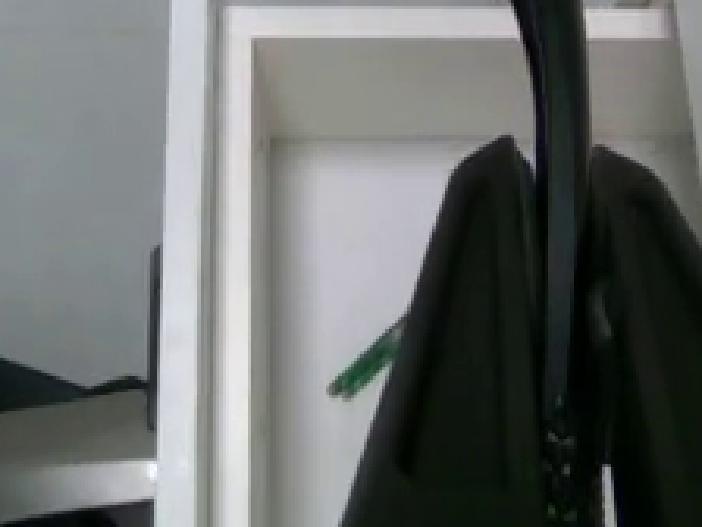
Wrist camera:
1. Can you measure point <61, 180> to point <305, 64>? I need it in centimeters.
58.0cm
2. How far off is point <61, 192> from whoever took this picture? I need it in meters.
1.084m
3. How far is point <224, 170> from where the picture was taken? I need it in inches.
21.2in
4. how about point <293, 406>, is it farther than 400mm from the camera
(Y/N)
Y
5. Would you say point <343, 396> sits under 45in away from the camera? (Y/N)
Y
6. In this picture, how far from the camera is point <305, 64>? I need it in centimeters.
57.4cm
